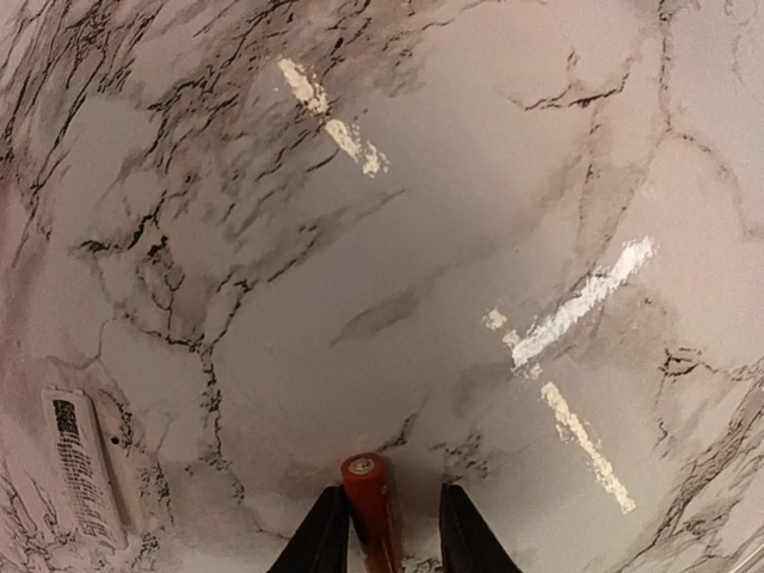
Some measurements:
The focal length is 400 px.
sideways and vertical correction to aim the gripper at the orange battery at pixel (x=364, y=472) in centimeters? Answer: 0.7 left, 1.2 up
